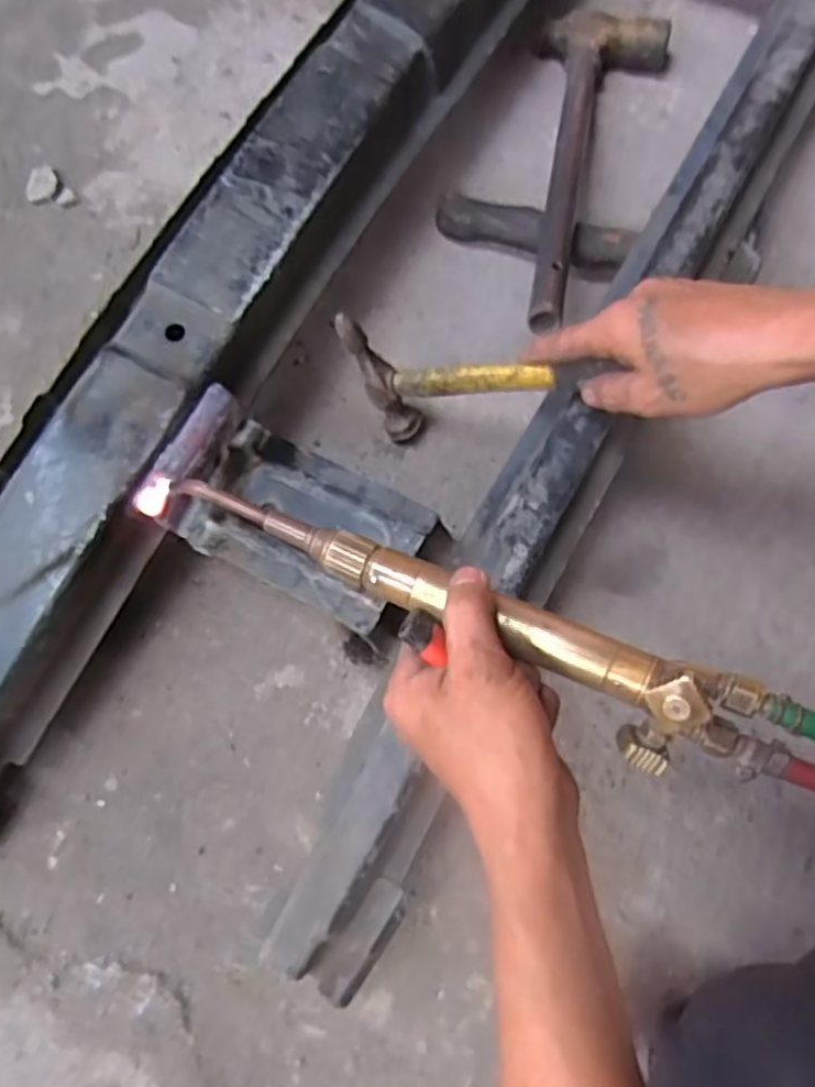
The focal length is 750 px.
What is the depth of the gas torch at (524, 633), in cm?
37.6
